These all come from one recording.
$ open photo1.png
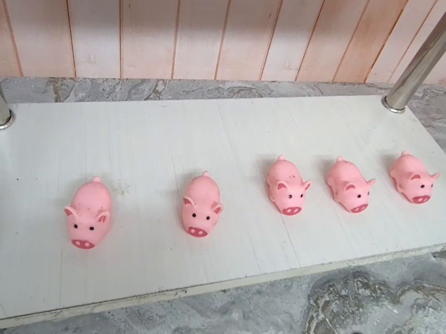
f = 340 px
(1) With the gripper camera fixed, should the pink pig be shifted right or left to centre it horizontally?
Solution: Right.
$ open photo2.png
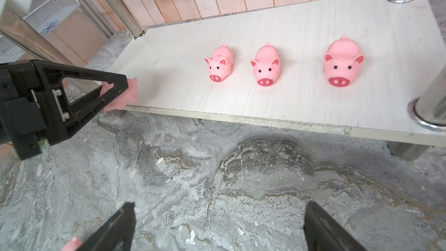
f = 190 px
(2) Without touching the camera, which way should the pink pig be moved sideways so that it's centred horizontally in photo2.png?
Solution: Left.
